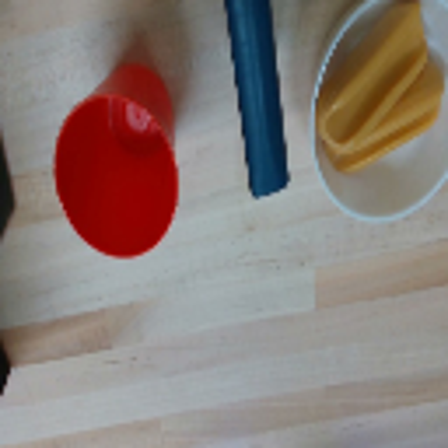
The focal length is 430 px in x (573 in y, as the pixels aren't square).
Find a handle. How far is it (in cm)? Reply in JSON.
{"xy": [250, 29], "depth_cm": 24.5}
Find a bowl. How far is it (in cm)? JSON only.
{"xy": [407, 180], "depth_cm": 33.2}
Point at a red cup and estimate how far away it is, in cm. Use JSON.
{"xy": [117, 169], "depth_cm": 30.5}
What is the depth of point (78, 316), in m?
0.389
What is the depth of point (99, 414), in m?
0.432
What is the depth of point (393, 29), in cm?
29.3
